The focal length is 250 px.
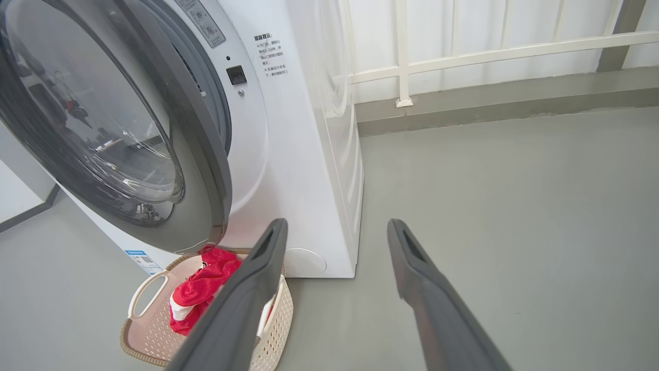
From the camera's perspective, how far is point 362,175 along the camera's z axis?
910 millimetres

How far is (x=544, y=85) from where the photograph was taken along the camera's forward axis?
111.6 cm

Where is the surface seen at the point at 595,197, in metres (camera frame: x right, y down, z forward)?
(0.740, -0.029, 0.668)

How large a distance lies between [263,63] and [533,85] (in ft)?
4.496

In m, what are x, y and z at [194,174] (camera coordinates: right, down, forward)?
(-0.155, -0.037, 0.289)

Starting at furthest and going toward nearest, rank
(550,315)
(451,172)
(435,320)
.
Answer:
(451,172) > (550,315) > (435,320)

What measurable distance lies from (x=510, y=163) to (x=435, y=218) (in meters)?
0.386

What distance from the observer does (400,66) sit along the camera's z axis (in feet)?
3.819

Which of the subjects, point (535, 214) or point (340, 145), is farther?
point (535, 214)

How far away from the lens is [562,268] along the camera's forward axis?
54.0 cm

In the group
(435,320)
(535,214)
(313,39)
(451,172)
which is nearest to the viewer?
(435,320)

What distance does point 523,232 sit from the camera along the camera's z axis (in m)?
0.634

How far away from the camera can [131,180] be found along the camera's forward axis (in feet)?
1.553

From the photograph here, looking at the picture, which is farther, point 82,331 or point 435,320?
point 82,331

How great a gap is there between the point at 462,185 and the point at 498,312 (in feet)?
1.444

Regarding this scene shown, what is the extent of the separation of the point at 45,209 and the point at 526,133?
2.533m

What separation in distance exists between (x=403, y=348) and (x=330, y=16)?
2.206 ft

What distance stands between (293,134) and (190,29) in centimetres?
19.0

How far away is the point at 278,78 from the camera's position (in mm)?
332

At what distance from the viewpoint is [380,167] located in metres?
1.009

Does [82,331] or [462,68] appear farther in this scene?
[462,68]

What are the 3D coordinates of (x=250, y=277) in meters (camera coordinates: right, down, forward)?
(-0.024, 0.022, 0.079)

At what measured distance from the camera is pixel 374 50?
119.4cm
